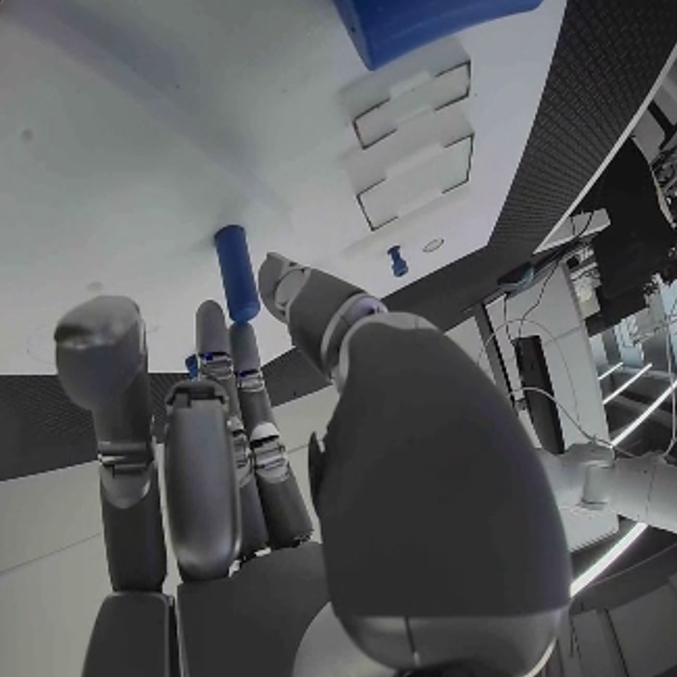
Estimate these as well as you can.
(1) distance from camera to the peg at (236, 269)? Answer in a sentence.
Solution: The distance from the camera to the peg at (236, 269) is 130 mm.
(2) How far off is the peg at (236, 269) from the spot at (213, 248)? Answer in a sentence.
Solution: The estimated distance from the peg at (236, 269) to the spot at (213, 248) is 34 mm.
(3) Estimate depth: the spot at (503, 340). Answer in a sentence.
Solution: Measured from the camera, the spot at (503, 340) is 1284 mm away.
(4) From this vantage point, how far off is the spot at (213, 248)? Answer in a sentence.
Solution: The range from the camera to the spot at (213, 248) is 151 mm.
(5) how far is it the spot at (544, 215) to the spot at (146, 286)
Answer in a sentence.
Solution: Between the spot at (544, 215) and the spot at (146, 286), the distance is 468 mm.
(6) Can you tell how far the spot at (438, 261) is from the camera? Answer in a sentence.
Solution: The camera sees the spot at (438, 261) at a depth of 331 mm.
(7) Which of the two, the spot at (571, 323) or the spot at (544, 215), is further from the camera? Answer in a sentence.
Solution: Between the spot at (544, 215) and the spot at (571, 323), the one that lies farther from the camera is the spot at (571, 323).
